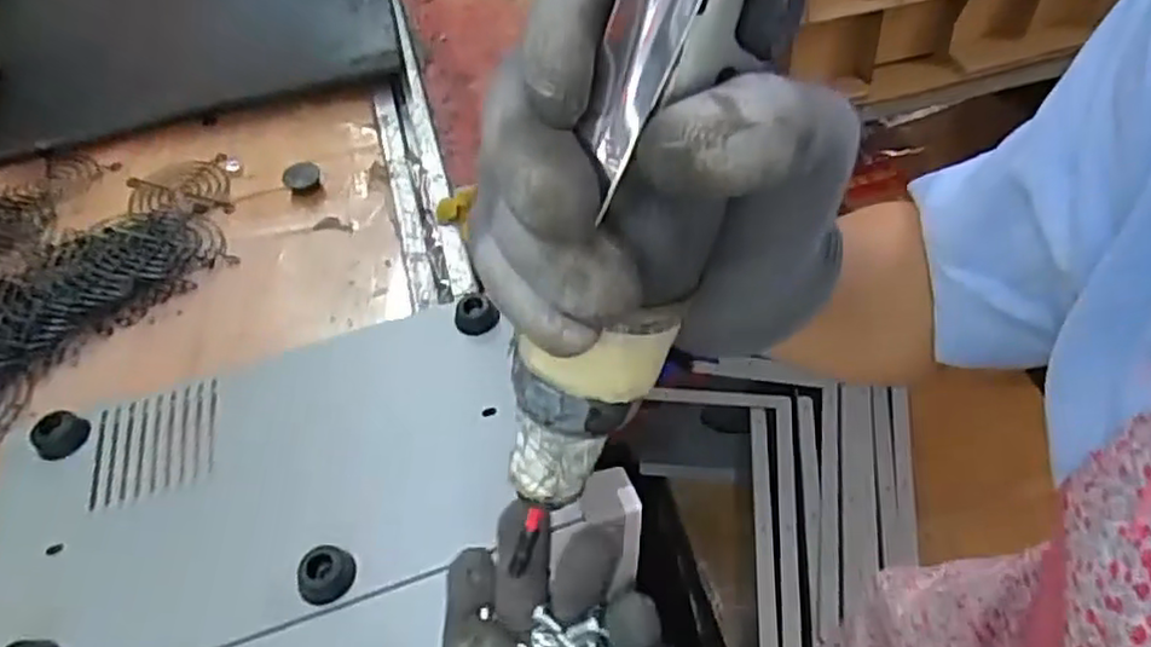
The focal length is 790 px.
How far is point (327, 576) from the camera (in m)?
0.349
